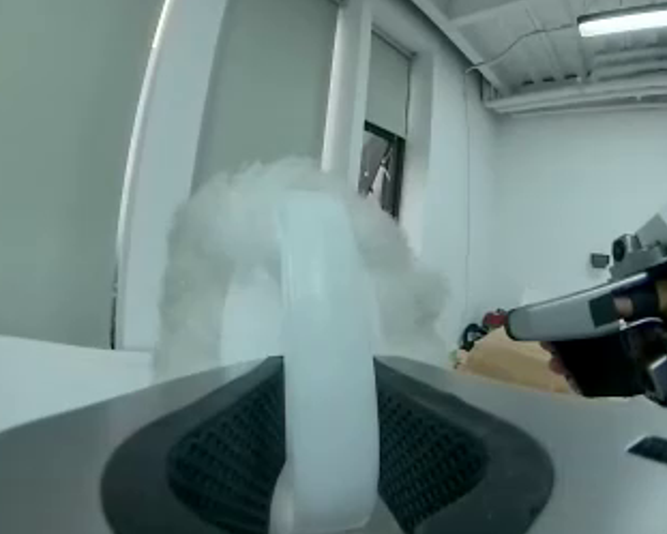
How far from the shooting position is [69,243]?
0.966 m

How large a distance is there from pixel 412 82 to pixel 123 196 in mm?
2229

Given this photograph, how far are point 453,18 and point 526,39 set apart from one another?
90.8 cm

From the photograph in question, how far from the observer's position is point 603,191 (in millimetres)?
2550

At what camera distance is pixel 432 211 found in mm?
2341

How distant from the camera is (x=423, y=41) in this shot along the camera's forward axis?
204.2cm

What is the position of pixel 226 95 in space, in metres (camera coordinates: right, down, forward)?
(-0.486, -0.766, 1.281)

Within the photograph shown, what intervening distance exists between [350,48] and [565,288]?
2894mm

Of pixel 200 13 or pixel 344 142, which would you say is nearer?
pixel 200 13

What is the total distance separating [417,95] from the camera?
2260 millimetres

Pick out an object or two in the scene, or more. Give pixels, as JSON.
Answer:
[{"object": "pale handle", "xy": [324, 365]}]

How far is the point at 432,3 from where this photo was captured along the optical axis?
67.27 inches

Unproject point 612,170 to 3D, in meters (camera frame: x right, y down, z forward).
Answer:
(2.661, -0.792, 2.472)

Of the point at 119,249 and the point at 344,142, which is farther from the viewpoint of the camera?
the point at 344,142

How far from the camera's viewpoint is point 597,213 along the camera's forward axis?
2.611m

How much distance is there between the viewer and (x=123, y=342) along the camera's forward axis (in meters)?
1.058

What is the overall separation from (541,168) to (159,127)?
337.6 centimetres
